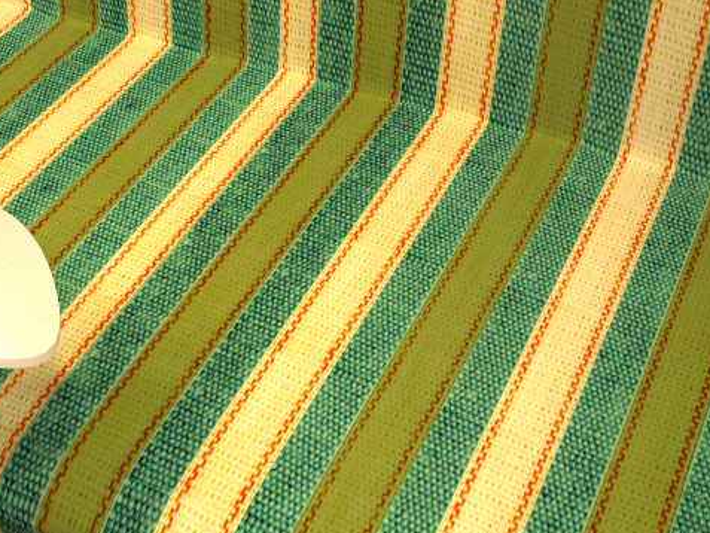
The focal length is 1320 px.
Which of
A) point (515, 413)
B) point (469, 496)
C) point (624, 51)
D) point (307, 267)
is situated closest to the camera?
point (469, 496)

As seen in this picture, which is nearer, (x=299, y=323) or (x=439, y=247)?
(x=299, y=323)

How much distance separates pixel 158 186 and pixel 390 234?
235 mm

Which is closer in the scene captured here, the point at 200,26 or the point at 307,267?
the point at 307,267

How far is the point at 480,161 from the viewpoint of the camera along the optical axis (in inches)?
53.4

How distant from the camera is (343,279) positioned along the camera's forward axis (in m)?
1.20

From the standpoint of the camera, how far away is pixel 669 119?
1333 millimetres

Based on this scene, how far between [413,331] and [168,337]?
0.21 metres

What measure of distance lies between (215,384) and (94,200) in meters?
0.28

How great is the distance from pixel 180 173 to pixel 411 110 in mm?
268

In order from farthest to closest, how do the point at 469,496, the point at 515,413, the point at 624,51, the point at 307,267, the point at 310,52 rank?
the point at 310,52
the point at 624,51
the point at 307,267
the point at 515,413
the point at 469,496

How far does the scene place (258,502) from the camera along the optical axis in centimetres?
100

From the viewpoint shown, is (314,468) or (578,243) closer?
(314,468)

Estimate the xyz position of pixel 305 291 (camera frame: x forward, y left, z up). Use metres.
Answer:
(1.18, 0.04, -0.02)

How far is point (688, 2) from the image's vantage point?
1.26m

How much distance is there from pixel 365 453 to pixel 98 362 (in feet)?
0.79

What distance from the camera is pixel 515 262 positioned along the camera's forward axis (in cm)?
123

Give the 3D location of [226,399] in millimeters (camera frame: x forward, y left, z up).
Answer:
(1074, 104, -109)

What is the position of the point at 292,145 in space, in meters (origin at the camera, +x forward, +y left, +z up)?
(1.36, 0.06, 0.12)

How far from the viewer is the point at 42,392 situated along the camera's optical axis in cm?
107

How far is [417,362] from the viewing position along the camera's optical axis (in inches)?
44.1

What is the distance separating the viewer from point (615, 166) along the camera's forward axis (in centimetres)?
136

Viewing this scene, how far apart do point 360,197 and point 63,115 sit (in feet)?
1.12
